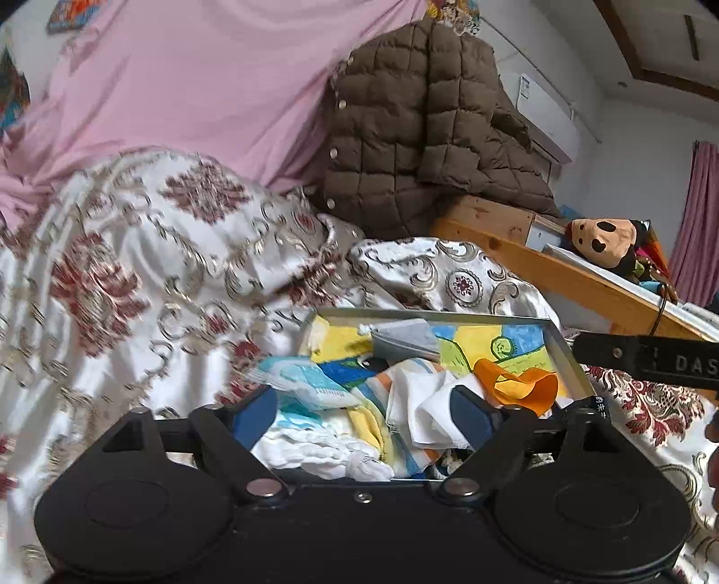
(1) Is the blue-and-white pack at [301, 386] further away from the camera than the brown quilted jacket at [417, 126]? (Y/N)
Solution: N
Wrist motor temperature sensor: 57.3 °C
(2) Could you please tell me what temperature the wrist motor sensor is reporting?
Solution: The wrist motor temperature sensor reads 57.3 °C.
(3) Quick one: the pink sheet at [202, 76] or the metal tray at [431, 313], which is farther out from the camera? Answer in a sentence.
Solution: The pink sheet is more distant.
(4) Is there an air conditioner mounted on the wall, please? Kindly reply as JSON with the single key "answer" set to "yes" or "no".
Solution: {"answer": "yes"}
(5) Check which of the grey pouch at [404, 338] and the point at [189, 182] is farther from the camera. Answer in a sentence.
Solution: I'd go with the point at [189, 182].
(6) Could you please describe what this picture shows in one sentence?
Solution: A black gripper is in front of a shallow container of assorted cloths and small items on a bed with a floral-patterned cover, with a brown quilted garment, pink fabric and a toy-like figure behind it.
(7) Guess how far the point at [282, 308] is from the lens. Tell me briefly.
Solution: 53.4 centimetres from the camera.
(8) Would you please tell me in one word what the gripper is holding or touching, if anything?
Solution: Nothing
